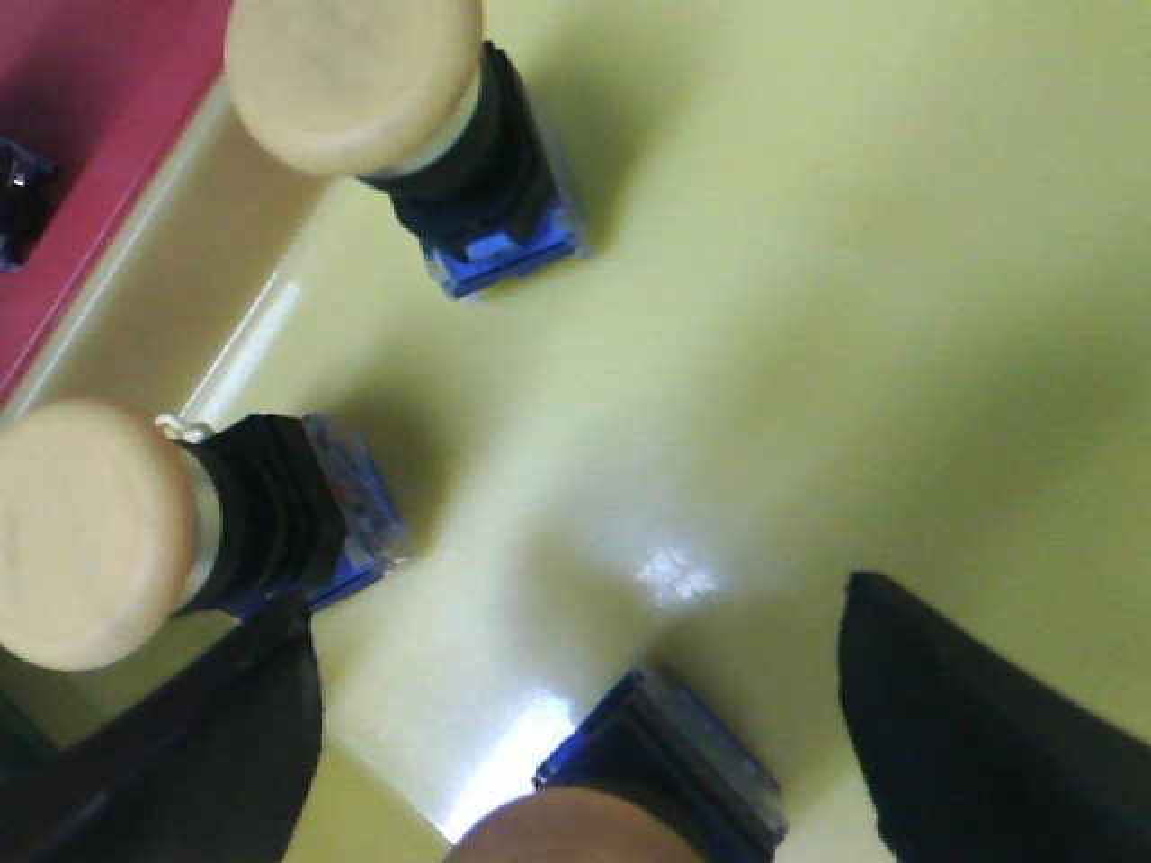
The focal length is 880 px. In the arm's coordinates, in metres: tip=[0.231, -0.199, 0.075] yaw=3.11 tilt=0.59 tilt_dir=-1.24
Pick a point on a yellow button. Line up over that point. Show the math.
Yellow button: at (576, 833)
Spot straight below the gripper: (667, 626)
Offset right in the picture ≈ 0.003 m
Offset up in the picture ≈ -0.017 m
Picture right, in the arm's axes = (cos(yaw), sin(yaw)) = (cos(3.11), sin(3.11)) = (-1.000, 0.032)
Picture up, in the arm's axes = (-sin(yaw), cos(yaw)) = (-0.032, -1.000)
Move = offset right × picture right + offset up × picture up = 0.003 × (-1.000, 0.032) + (-0.017) × (-0.032, -1.000) = (-0.002, 0.017) m
Goal = tip + move = (0.231, -0.199) + (-0.002, 0.017) = (0.229, -0.182) m
Length of the move = √((-0.002)² + 0.017²) = 0.017 m
Lined up before the move (within 0.02 m)? 0.017 < 0.02, so yes
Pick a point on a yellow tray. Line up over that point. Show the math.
Yellow tray: at (828, 270)
Spot straight below the gripper: (667, 626)
Offset right in the picture ≈ 0.037 m
Offset up in the picture ≈ 0.071 m
Picture right, in the arm's axes = (cos(yaw), sin(yaw)) = (cos(3.11), sin(3.11)) = (-1.000, 0.032)
Picture up, in the arm's axes = (-sin(yaw), cos(yaw)) = (-0.032, -1.000)
Move = offset right × picture right + offset up × picture up = 0.037 × (-1.000, 0.032) + 0.071 × (-0.032, -1.000) = (-0.039, -0.070) m
Goal = tip + move = (0.231, -0.199) + (-0.039, -0.070) = (0.192, -0.269) m
Length of the move = √((-0.039)² + (-0.070)²) = 0.080 m
Lined up before the move (within 0.02 m)? 0.080 ≥ 0.02, so no
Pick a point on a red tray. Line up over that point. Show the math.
Red tray: at (90, 92)
Spot straight below the gripper: (667, 626)
Offset right in the picture ≈ -0.140 m
Offset up in the picture ≈ 0.135 m
Picture right, in the arm's axes = (cos(yaw), sin(yaw)) = (cos(3.11), sin(3.11)) = (-1.000, 0.032)
Picture up, in the arm's axes = (-sin(yaw), cos(yaw)) = (-0.032, -1.000)
Move = offset right × picture right + offset up × picture up = -0.140 × (-1.000, 0.032) + 0.135 × (-0.032, -1.000) = (0.136, -0.139) m
Goal = tip + move = (0.231, -0.199) + (0.136, -0.139) = (0.367, -0.338) m
Length of the move = √(0.136² + (-0.139)²) = 0.194 m
Lined up before the move (within 0.02 m)? 0.194 ≥ 0.02, so no
